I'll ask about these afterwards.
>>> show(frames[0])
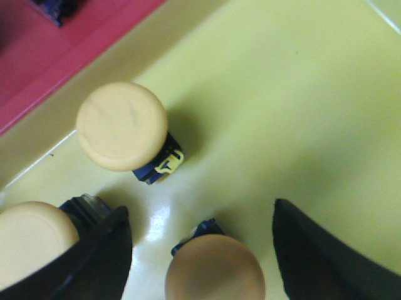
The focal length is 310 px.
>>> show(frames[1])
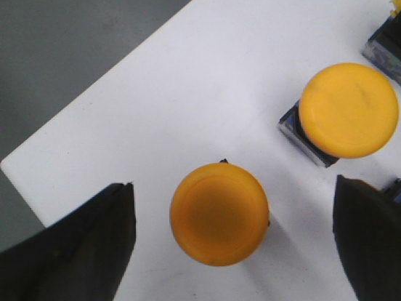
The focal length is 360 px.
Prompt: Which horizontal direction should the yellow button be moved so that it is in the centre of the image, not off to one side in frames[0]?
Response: Right

